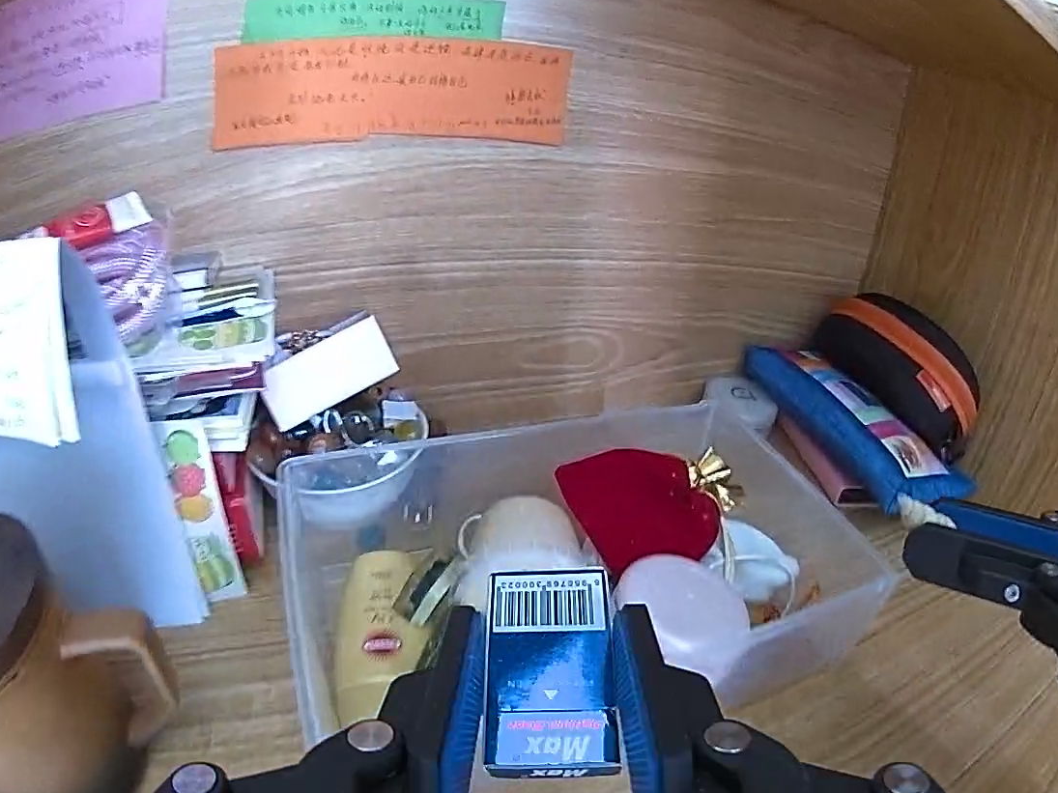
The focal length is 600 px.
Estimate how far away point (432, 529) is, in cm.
33.7
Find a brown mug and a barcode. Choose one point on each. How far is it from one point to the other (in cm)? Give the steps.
Brown mug: pixel (71, 733), depth ≈ 14.8 cm
Barcode: pixel (529, 602), depth ≈ 12.7 cm
Difference across the image ≈ 18.2 cm
Depth difference = 14.8 - 12.7 = 2.1 cm
Total distance = √(difference across the image² + depth difference²) = √(18.2² + 2.1²) = 18.3 cm
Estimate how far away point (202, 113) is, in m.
0.237
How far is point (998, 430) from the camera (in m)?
0.379
